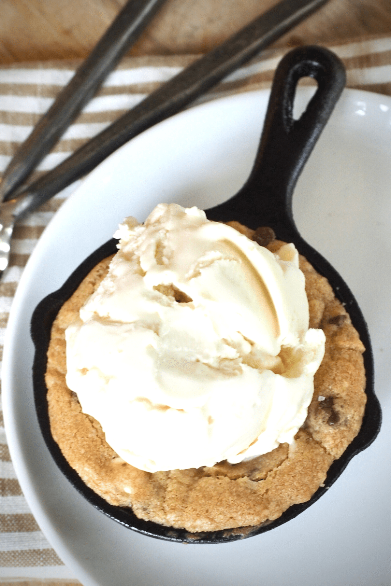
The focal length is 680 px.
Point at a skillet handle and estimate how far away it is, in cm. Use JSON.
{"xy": [285, 142], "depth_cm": 27.5}
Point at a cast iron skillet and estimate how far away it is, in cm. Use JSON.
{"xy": [249, 211], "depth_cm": 27.3}
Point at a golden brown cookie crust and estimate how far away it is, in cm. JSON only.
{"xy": [219, 480], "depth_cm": 23.4}
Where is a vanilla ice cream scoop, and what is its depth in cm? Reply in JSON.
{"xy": [195, 344], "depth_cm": 21.9}
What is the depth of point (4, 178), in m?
0.322
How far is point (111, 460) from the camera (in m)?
0.243
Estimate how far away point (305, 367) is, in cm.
22.7
